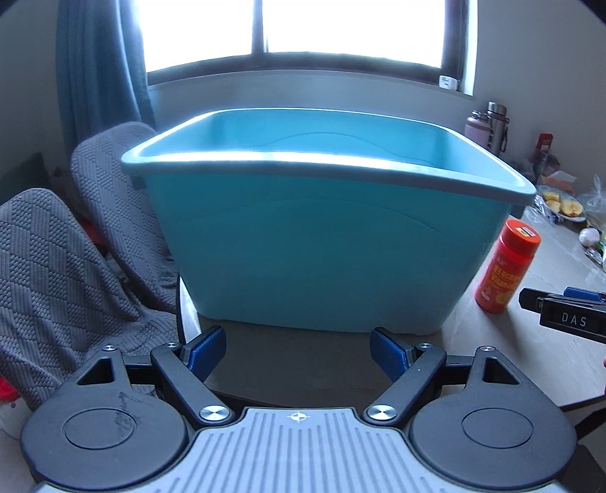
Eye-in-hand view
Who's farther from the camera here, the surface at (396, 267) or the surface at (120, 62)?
the surface at (120, 62)
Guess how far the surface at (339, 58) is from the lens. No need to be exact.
81 cm
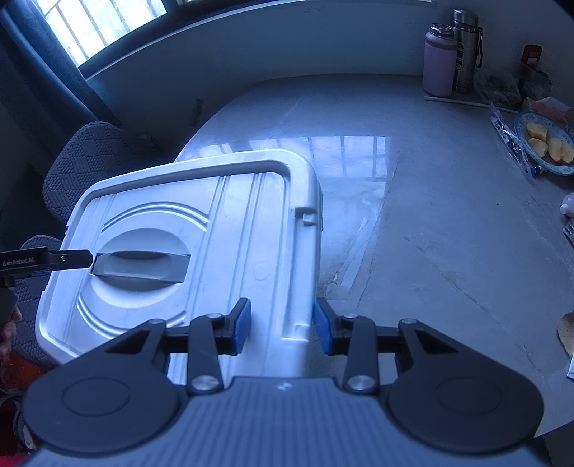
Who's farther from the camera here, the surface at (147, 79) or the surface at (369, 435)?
the surface at (147, 79)
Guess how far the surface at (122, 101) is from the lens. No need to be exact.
76 cm
